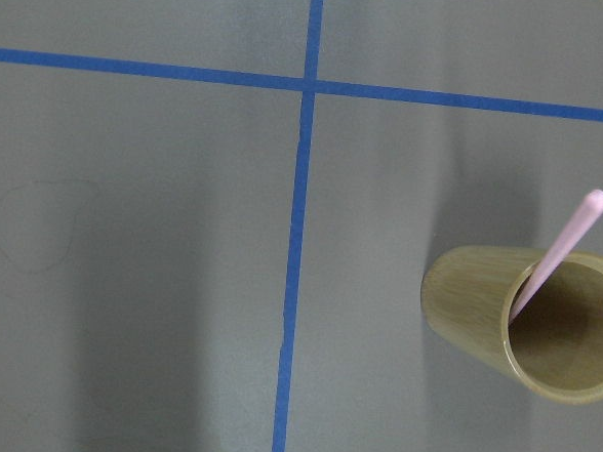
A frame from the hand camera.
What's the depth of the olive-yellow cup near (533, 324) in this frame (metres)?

The olive-yellow cup near (533, 324) sits about 0.340 metres away.

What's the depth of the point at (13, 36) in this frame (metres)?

The point at (13, 36) sits about 0.358 metres away.

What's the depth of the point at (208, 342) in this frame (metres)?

The point at (208, 342) sits about 0.364 metres away.

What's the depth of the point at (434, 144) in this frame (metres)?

The point at (434, 144) sits about 0.376 metres away.

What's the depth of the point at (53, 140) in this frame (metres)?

The point at (53, 140) sits about 0.359 metres away.

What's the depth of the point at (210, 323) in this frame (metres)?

The point at (210, 323) sits about 0.364 metres away.

